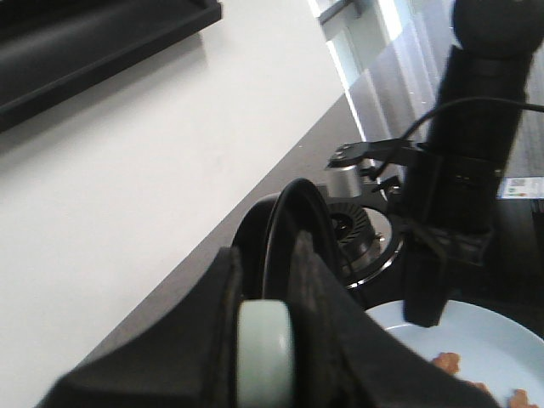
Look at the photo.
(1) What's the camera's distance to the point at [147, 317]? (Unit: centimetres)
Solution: Around 61.5 centimetres
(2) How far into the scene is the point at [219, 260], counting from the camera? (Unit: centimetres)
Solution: Around 11.3 centimetres
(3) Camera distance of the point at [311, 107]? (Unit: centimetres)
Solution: Around 97.5 centimetres
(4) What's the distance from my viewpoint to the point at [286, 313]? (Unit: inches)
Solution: Around 3.9 inches
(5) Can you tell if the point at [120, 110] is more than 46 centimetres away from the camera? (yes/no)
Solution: Yes
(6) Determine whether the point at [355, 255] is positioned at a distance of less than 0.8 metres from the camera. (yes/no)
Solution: Yes
